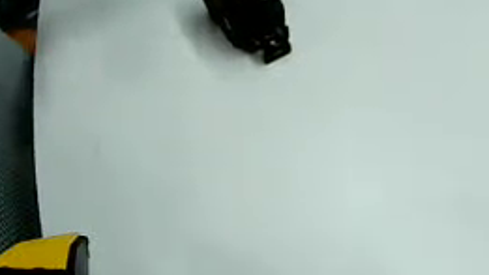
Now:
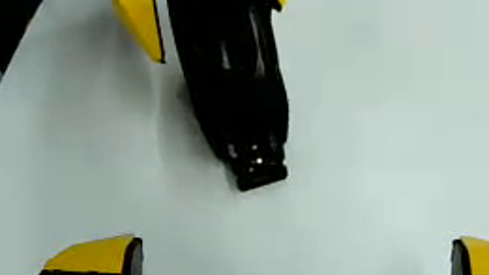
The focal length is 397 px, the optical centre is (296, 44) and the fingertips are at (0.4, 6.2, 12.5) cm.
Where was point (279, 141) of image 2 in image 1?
[283, 29]
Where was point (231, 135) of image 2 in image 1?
[253, 32]
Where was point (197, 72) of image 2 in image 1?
[219, 0]
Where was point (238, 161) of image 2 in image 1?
[261, 45]
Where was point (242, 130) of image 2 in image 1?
[262, 24]
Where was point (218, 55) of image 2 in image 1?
out of view
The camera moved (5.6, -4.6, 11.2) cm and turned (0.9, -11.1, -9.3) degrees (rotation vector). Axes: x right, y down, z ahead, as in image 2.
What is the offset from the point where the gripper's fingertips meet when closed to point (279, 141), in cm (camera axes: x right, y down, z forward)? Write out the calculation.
Same point in image 1: (283, 29)
Lens distortion: small
With the camera's turn undone = (283, 29) rotated by (-0.9, 11.1, 9.3) degrees = (362, 39)
Parallax in y = 39 - 141 = -102 px
Pixels from centre = 39 - 44 = -5 px
Depth = (focal length * move down - pixels from centre * move ahead) / parallax = (397 * (-4.6) - (-5) * 11.2) / (-102) = (-1826.2 - (-56)) / (-102) = -1770.2 / (-102) = 17.4 cm
Right of the camera = (x - centre x) * depth / focal length = (279 - 296) * 17.4 / 397 = -0.7 cm
Down from the camera = (y - centre y) * depth / focal length = (141 - 44) * 17.4 / 397 = 4.3 cm
From the fingertips = (right, down, depth) - fingertips = (-0.7, 4.3, 17.4) - (0.4, 6.2, 12.5) = (-1.1, -1.9, 4.9) cm
Between the fingers? no
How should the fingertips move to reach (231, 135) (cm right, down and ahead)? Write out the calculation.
Same point in image 1: (253, 32)
Lens distortion: small
With the camera's turn undone = (253, 32) rotated by (-0.9, 11.1, 9.3) degrees = (332, 38)
Parallax in x = 332 - 231 = 101 px
Pixels from centre = 332 - 296 = 36 px
Depth = (focal length * move right - pixels from centre * move ahead) / parallax = (397 * 5.6 - 36 * 11.2) / 101 = (2223.2 - 403.2) / 101 = 1820 / 101 = 18.0 cm
Right of the camera = (x - centre x) * depth / focal length = (231 - 296) * 18.0 / 397 = -2.9 cm
Down from the camera = (y - centre y) * depth / focal length = (135 - 44) * 18.0 / 397 = 4.1 cm
From the fingertips = (right, down, depth) - fingertips = (-2.9, 4.1, 18.0) - (0.4, 6.2, 12.5) = (-3.3, -2.1, 5.5) cm
Between the fingers? no
